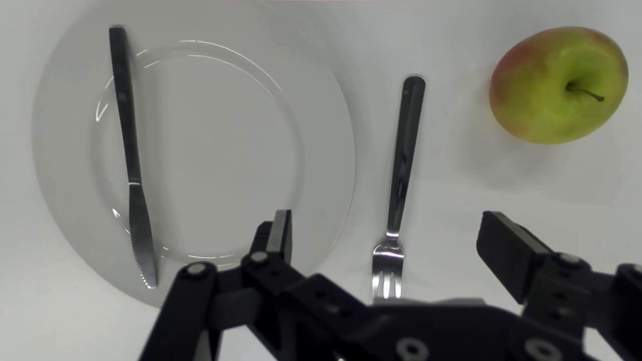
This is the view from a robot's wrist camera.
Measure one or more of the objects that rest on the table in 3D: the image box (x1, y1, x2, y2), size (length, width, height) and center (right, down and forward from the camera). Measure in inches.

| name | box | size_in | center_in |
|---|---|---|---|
| green red apple | [490, 27, 628, 144] | [2.4, 2.2, 2.7] | [5.2, -2.2, 8.4] |

